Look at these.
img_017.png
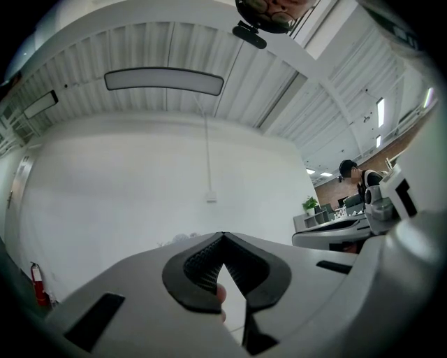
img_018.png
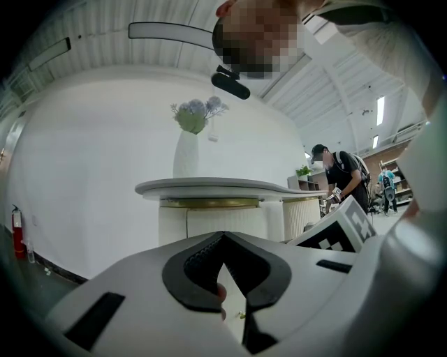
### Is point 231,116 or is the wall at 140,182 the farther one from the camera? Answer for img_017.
point 231,116

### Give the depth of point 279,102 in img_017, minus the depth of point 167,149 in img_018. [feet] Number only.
1.8

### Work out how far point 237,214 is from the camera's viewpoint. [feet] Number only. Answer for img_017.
3.2

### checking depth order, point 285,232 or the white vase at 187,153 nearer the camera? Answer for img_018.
white vase at 187,153

